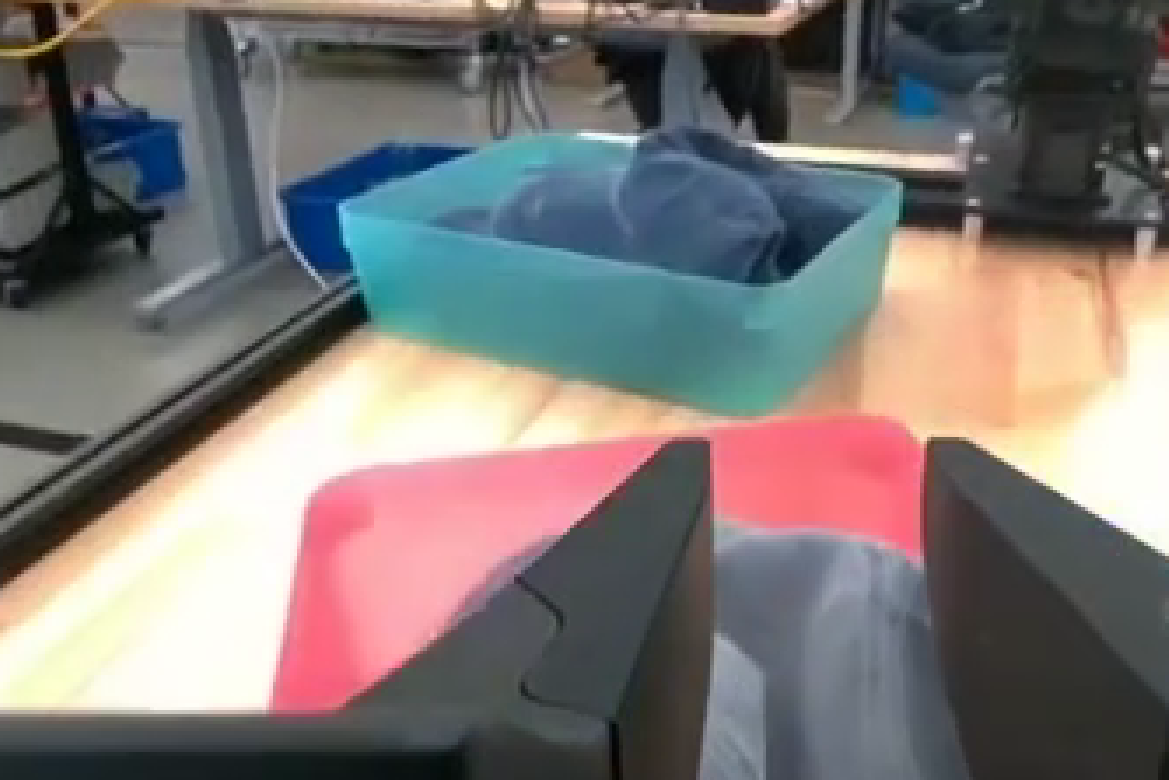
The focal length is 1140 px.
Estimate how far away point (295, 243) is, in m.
2.968
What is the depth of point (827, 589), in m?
0.231
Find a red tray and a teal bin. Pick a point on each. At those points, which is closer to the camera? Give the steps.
Red tray: pixel (425, 522), depth: about 34.3 cm
Teal bin: pixel (715, 344), depth: about 51.5 cm
Compare the depths: 34.3 < 51.5
Closer: red tray
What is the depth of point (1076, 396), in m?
0.536
